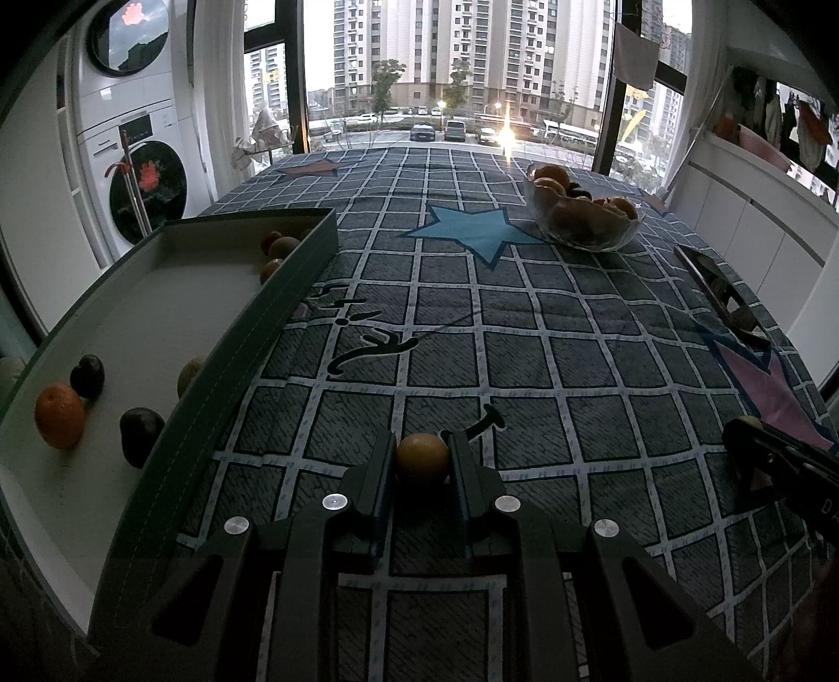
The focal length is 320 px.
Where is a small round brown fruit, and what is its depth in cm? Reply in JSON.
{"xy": [283, 245], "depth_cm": 20.3}
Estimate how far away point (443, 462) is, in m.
0.105
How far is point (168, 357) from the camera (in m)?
0.156
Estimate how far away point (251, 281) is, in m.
0.209
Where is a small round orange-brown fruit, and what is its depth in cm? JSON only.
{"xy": [423, 455], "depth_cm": 10.4}
